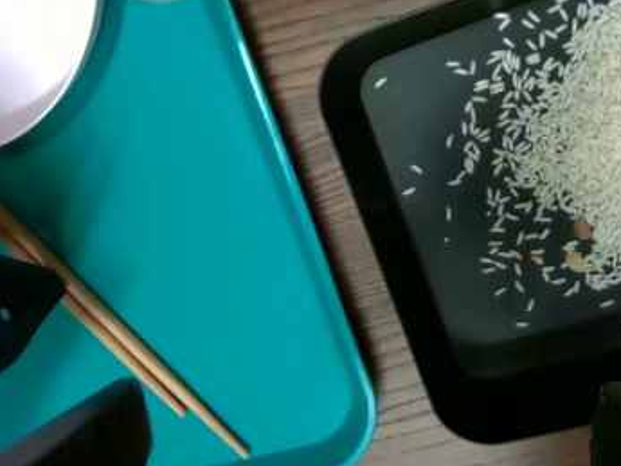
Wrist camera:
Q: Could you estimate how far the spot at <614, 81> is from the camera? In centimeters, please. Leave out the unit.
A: 23.6
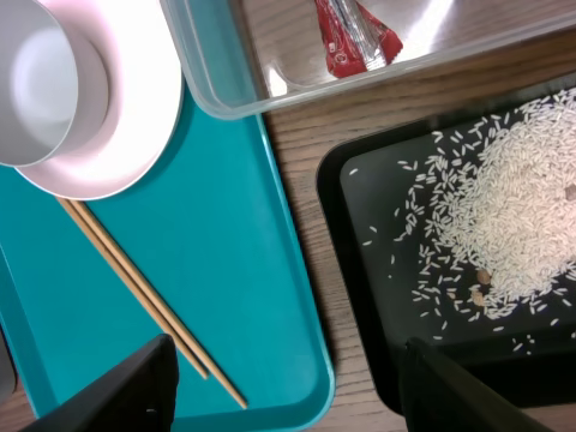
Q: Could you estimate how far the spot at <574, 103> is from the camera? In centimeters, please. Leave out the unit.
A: 23.4
